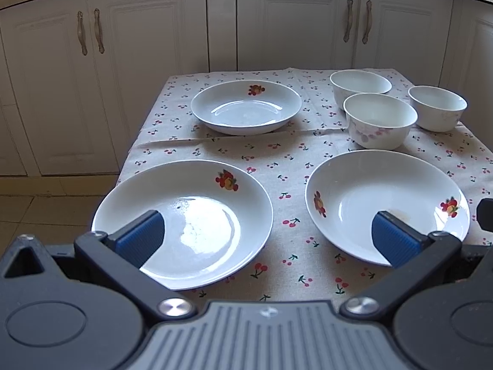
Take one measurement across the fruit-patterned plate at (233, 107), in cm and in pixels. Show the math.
Actual span ~ 17.8 cm
Edge pixels: (191, 107), (300, 107)
Span in the image = 300 - 191 = 109 px
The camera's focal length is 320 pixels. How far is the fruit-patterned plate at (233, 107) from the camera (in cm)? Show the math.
Distance = focal length * actual span / span in the image = 320 * 17.8 / 109 = 52.3 cm
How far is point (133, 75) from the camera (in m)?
0.933
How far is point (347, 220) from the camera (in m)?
0.326
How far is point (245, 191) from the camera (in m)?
0.341
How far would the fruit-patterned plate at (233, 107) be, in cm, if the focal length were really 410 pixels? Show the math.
Distance = focal length * actual span / span in the image = 410 * 17.8 / 109 = 67.0 cm
